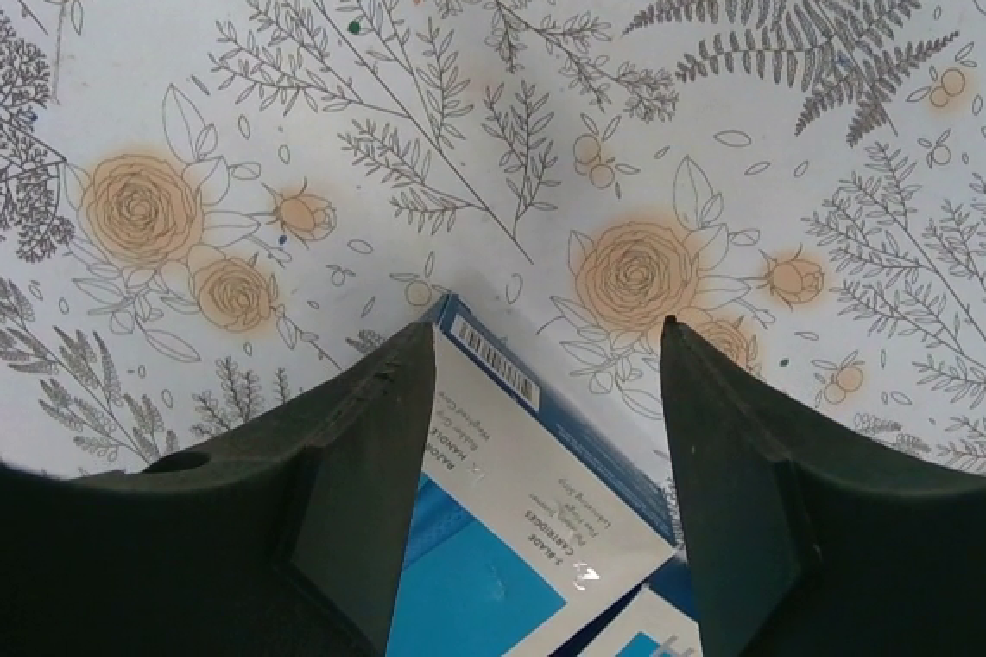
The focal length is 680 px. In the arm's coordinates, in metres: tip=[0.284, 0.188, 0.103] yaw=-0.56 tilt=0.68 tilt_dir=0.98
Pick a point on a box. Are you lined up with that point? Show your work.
Box: pixel (536, 526)
Where the gripper would land if lowered straight down: (543, 256)
Error right in the image ≈ -0.003 m
Error up in the image ≈ -0.084 m
Image right, in the arm's axes = (cos(yaw), sin(yaw)) = (cos(-0.56), sin(-0.56)) = (0.847, -0.531)
Image up, in the arm's axes = (-sin(yaw), cos(yaw)) = (0.531, 0.847)
Move = error right × image right + error up × image up = -0.003 × (0.847, -0.531) + (-0.084) × (0.531, 0.847) = (-0.047, -0.070) m
Goal = tip + move = (0.284, 0.188) + (-0.047, -0.070) = (0.237, 0.118) m
Distance to move = √((-0.047)² + (-0.070)²) = 0.084 m
Lined up (within 0.02 m)? 0.084 ≥ 0.02, so no
